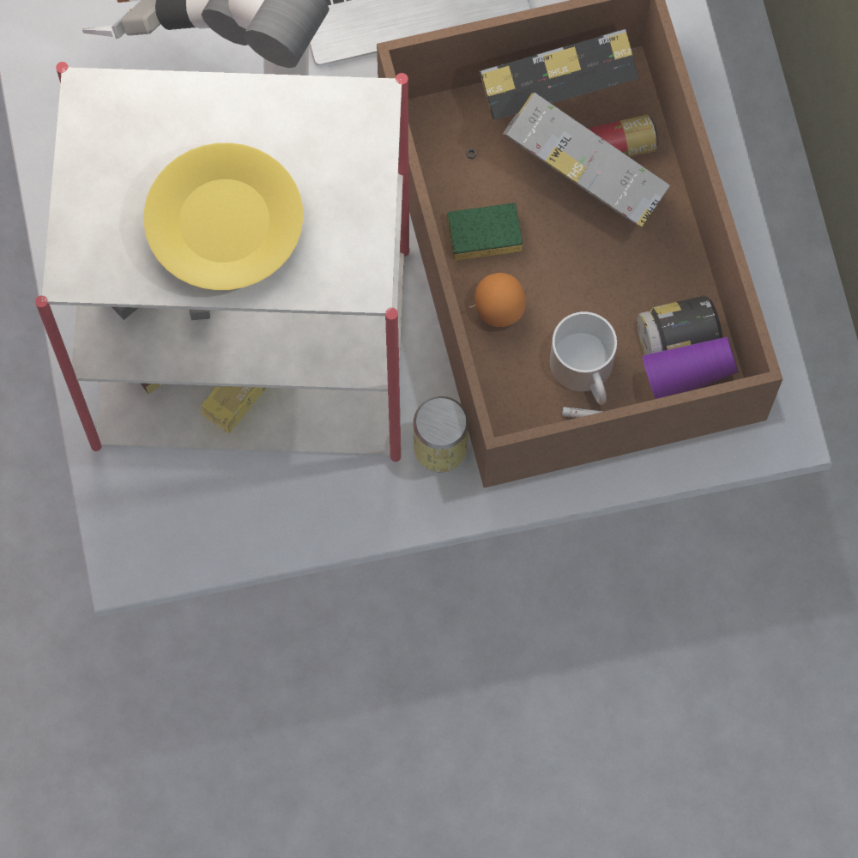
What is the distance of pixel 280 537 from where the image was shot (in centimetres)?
353.3

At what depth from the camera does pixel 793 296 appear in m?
4.32

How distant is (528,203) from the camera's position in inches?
145.05

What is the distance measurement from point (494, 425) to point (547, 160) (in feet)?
1.22

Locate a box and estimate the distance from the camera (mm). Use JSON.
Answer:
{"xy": [586, 160], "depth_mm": 3489}

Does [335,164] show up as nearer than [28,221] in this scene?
Yes

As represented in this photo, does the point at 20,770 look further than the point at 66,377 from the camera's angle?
Yes

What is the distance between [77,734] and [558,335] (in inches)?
42.28

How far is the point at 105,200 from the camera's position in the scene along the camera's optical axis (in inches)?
121.81

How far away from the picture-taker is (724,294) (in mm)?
3601

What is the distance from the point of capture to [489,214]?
11.961 ft

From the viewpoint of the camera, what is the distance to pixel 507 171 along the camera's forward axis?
3.70m

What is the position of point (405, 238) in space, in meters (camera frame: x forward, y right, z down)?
(3.602, -0.032, -0.261)

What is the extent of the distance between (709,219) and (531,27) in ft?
1.19

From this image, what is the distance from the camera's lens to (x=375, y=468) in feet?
11.69

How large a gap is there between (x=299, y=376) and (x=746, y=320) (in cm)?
62.3

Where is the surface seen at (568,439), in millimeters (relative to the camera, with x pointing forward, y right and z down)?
(3443, 183, 14)

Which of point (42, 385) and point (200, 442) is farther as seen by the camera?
point (42, 385)
